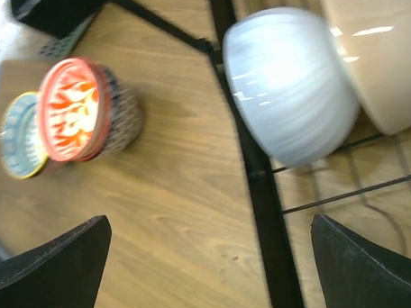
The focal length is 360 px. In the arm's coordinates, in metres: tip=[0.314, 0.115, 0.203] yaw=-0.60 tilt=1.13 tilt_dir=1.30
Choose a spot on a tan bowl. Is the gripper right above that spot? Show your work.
Tan bowl: pixel (401, 36)
Spot straight below the gripper: (342, 226)
Offset right in the image ≈ 0.072 m
Offset up in the image ≈ 0.094 m
Image right, in the arm's axes = (cos(yaw), sin(yaw)) = (cos(-0.60), sin(-0.60)) = (0.825, -0.565)
Image up, in the arm's axes = (-sin(yaw), cos(yaw)) = (0.565, 0.825)
Move = offset right × image right + offset up × image up = 0.072 × (0.825, -0.565) + 0.094 × (0.565, 0.825) = (0.113, 0.037) m
New position = tip + move = (0.314, 0.115) + (0.113, 0.037) = (0.427, 0.152) m
Distance to move = √(0.113² + 0.037²) = 0.119 m
Lined up (within 0.02 m)? 0.119 ≥ 0.02, so no
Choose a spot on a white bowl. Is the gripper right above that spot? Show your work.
White bowl: pixel (293, 81)
Spot straight below the gripper: (342, 226)
Offset right in the image ≈ 0.012 m (as if seen from straight overhead; perspective puts the point's pixel left of the landing spot)
Offset up in the image ≈ 0.085 m
Image right, in the arm's axes = (cos(yaw), sin(yaw)) = (cos(-0.60), sin(-0.60)) = (0.825, -0.565)
Image up, in the arm's axes = (-sin(yaw), cos(yaw)) = (0.565, 0.825)
Move = offset right × image right + offset up × image up = 0.012 × (0.825, -0.565) + 0.085 × (0.565, 0.825) = (0.058, 0.063) m
New position = tip + move = (0.314, 0.115) + (0.058, 0.063) = (0.372, 0.178) m
Distance to move = √(0.058² + 0.063²) = 0.086 m
Lined up (within 0.02 m)? 0.086 ≥ 0.02, so no
